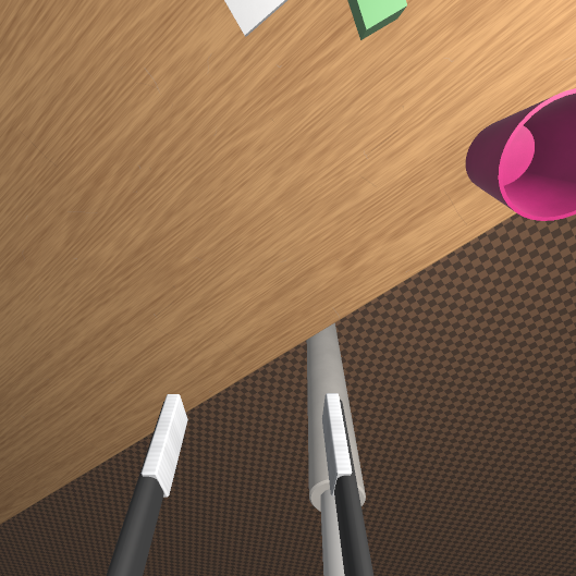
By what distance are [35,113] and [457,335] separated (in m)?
1.214

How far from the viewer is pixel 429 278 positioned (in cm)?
102.9

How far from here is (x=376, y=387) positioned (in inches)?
48.04

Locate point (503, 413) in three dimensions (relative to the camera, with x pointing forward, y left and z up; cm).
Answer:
(124.3, -83.6, -48.5)

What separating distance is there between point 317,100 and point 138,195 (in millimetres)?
212

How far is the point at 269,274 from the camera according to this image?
0.375 meters

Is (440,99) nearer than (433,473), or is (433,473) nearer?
(440,99)

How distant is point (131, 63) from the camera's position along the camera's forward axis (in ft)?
0.962

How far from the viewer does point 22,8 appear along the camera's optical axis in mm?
279

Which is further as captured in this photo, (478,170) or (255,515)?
(255,515)

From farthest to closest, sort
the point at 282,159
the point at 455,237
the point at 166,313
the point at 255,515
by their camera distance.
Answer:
the point at 255,515
the point at 166,313
the point at 455,237
the point at 282,159

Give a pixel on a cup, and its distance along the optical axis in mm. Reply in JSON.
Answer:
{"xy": [536, 158], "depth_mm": 305}

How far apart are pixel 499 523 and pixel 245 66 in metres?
2.076

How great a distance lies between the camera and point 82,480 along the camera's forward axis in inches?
60.83

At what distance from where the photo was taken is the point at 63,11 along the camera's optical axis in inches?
10.98

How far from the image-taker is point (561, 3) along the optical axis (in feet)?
0.867

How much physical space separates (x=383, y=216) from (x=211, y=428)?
1.295m

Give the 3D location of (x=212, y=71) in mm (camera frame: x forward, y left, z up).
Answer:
(293, 71, 204)
